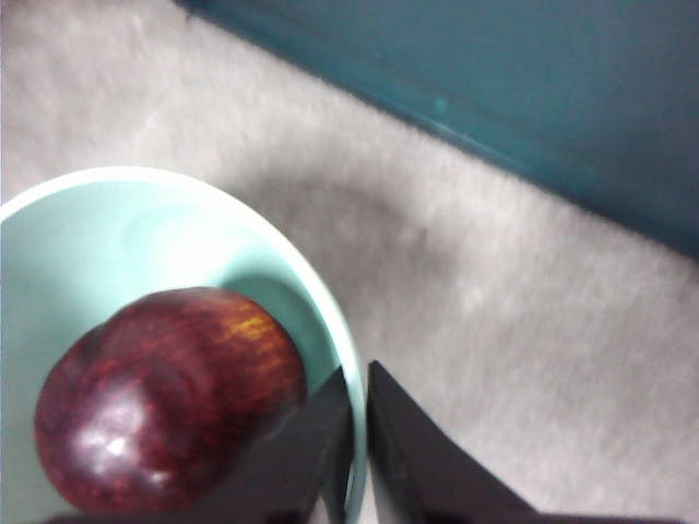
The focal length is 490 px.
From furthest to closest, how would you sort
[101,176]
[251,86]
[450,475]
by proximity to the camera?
[251,86]
[101,176]
[450,475]

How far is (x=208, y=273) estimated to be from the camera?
145mm

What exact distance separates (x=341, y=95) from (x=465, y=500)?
137 mm

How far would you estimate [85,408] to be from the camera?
0.100 m

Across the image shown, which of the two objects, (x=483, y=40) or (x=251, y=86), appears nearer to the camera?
(x=483, y=40)

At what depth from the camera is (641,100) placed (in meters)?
0.143

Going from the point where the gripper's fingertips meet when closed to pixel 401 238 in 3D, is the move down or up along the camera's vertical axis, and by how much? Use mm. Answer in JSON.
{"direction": "up", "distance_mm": 37}

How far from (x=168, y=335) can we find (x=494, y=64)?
0.123m

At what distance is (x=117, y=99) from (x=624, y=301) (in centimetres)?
19.0

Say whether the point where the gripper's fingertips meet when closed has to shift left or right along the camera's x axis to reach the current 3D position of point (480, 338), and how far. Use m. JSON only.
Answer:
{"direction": "right", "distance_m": 0.037}

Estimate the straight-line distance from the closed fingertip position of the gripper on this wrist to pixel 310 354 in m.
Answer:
0.023

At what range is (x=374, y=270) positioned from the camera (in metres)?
0.162

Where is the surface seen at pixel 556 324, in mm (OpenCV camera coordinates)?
(59, 19, 148)

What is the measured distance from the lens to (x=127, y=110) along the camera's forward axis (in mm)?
188

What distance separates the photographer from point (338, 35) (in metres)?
0.167

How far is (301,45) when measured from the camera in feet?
0.551

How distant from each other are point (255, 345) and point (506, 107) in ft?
0.339

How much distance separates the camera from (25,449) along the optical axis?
129 millimetres

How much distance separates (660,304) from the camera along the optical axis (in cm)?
14.2

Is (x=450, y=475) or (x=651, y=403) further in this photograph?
(x=651, y=403)

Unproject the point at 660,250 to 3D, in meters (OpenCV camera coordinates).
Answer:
(0.087, -0.003, 0.143)

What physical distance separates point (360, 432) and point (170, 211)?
71 millimetres

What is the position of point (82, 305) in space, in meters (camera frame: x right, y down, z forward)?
(-0.077, 0.013, 0.139)

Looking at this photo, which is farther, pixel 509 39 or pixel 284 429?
pixel 509 39

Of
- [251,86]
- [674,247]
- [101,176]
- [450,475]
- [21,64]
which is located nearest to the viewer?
[450,475]

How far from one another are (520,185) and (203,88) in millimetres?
117

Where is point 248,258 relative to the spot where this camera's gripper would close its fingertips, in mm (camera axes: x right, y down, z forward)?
(-31, -30, 12)
